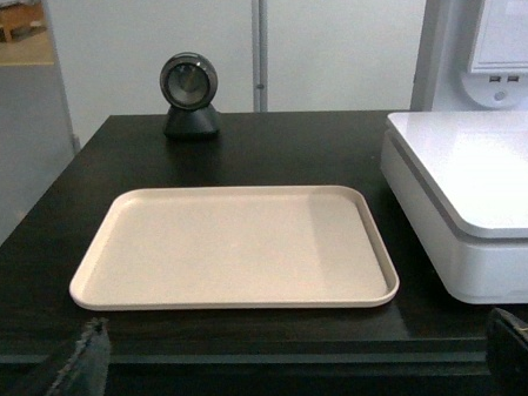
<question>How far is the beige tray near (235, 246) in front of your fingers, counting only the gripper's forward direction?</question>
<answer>34 cm.</answer>
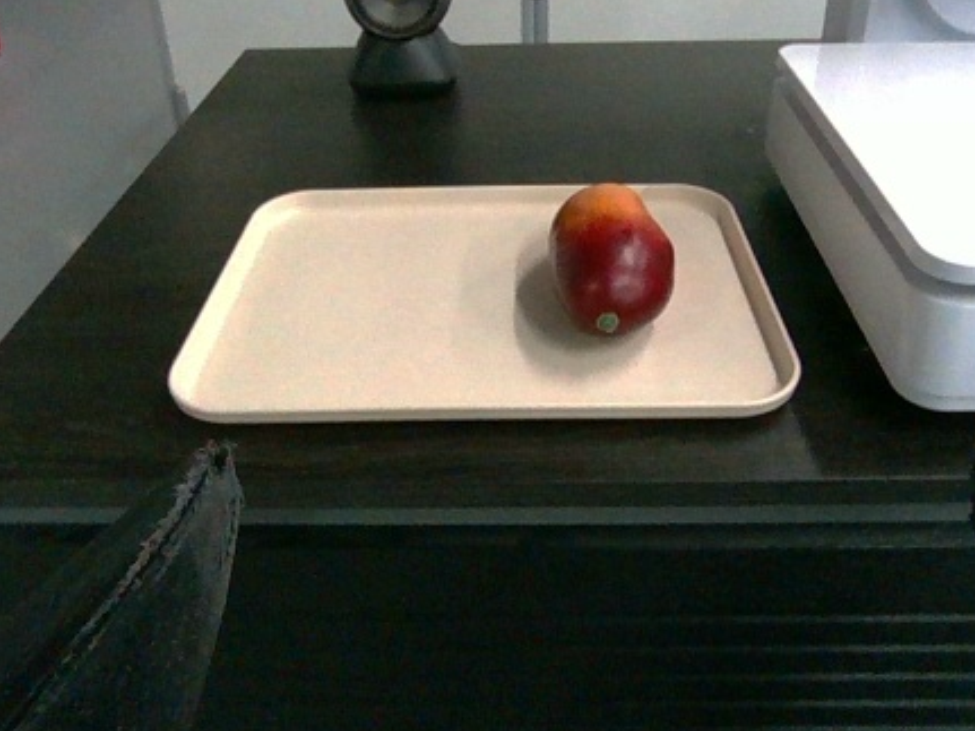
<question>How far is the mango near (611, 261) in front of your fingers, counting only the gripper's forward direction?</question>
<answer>31 cm.</answer>
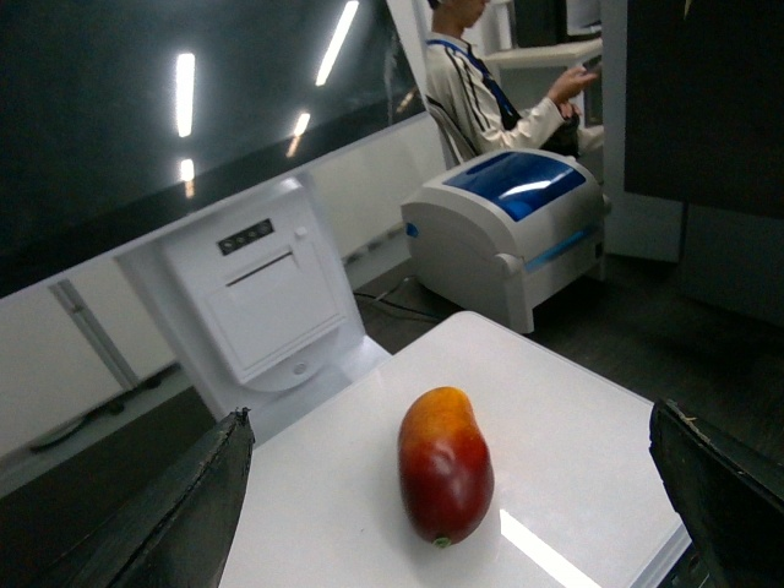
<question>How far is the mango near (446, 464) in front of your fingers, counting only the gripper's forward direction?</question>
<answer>14 cm.</answer>
